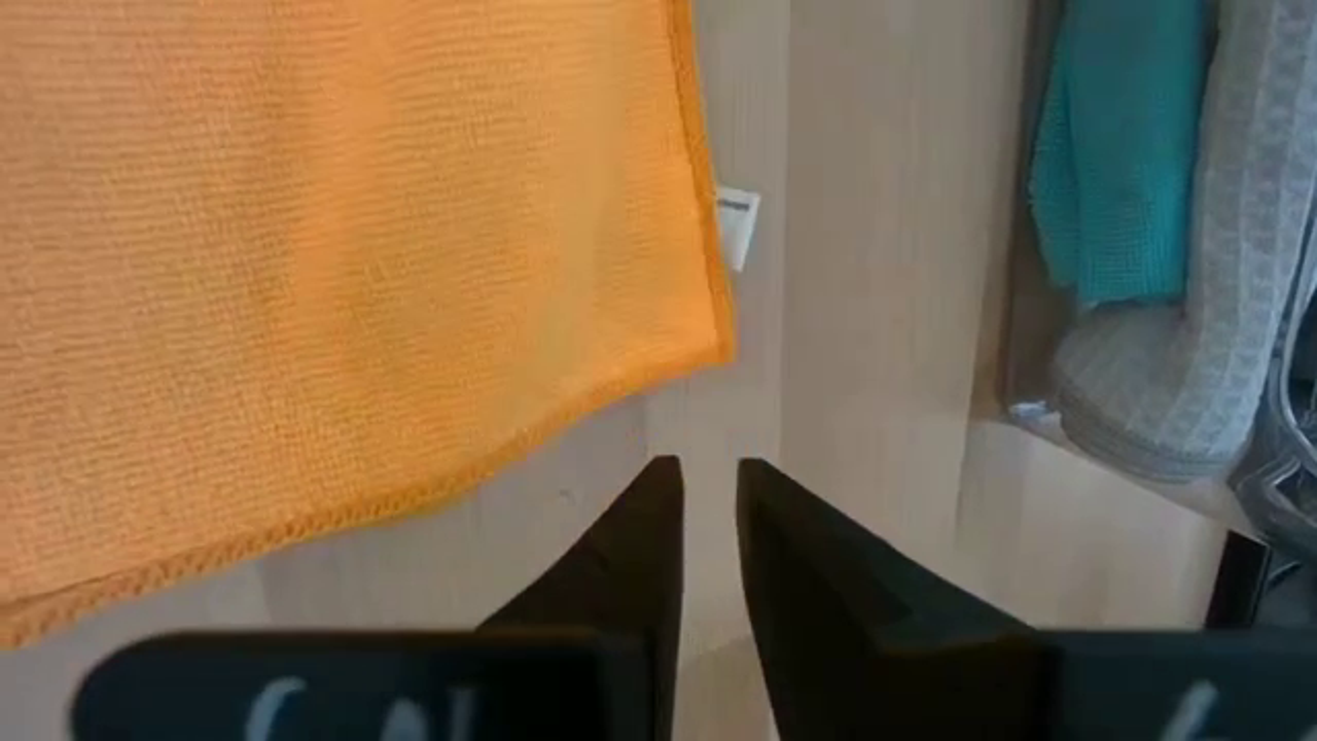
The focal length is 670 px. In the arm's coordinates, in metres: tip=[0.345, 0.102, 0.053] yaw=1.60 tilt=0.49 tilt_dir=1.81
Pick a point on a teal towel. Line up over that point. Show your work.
Teal towel: pixel (1124, 143)
Going straight down, the gripper lands at: (581, 382)
Offset right in the image ≈ 0.166 m
Offset up in the image ≈ 0.060 m
Image right, in the arm's axes = (cos(yaw), sin(yaw)) = (cos(1.60), sin(1.60)) = (-0.029, 1.000)
Image up, in the arm's axes = (-sin(yaw), cos(yaw)) = (-1.000, -0.029)
Move = offset right * image right + offset up * image up = 0.166 * (-0.029, 1.000) + 0.060 * (-1.000, -0.029) = (-0.065, 0.164) m
Goal = tip + move = (0.345, 0.102) + (-0.065, 0.164) = (0.280, 0.266) m
Distance to move = sqrt((-0.065)^2 + 0.164^2) = 0.176 m
Lined up to begin with (within 0.02 m)? 0.176 >= 0.02, so no
